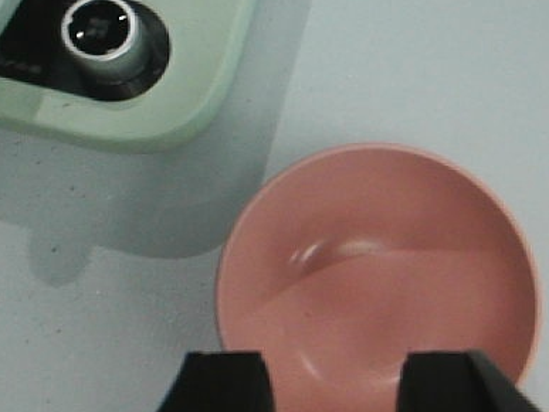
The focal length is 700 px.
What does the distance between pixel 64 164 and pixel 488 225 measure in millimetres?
217

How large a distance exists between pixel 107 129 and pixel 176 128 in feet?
0.099

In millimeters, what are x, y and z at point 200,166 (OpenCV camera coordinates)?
(-39, -21, 371)

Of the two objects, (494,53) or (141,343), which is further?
(494,53)

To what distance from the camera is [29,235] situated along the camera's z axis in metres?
0.363

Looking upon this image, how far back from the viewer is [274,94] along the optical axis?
1.248 ft

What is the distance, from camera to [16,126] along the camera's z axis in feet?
1.086

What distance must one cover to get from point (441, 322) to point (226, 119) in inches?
6.10

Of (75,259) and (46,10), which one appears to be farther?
(75,259)

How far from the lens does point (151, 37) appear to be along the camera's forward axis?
32.3cm

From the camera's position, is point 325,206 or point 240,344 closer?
point 240,344

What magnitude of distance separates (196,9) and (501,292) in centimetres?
19.3

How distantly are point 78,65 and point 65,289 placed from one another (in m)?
0.113

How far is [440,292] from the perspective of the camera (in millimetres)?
326

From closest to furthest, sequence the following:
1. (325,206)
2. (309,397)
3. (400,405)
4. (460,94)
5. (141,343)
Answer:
(400,405), (309,397), (325,206), (141,343), (460,94)

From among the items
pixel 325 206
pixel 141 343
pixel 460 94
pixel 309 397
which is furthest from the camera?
pixel 460 94

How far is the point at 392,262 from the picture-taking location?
335 mm

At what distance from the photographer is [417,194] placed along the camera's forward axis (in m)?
0.326

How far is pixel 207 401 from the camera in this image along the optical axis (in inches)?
3.67

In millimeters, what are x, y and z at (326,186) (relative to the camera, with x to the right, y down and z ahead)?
(24, -9, 314)

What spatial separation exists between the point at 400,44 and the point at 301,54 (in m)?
0.055

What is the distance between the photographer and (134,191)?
36.9cm

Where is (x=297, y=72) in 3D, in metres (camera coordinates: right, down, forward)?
(0.013, -0.073, 0.383)
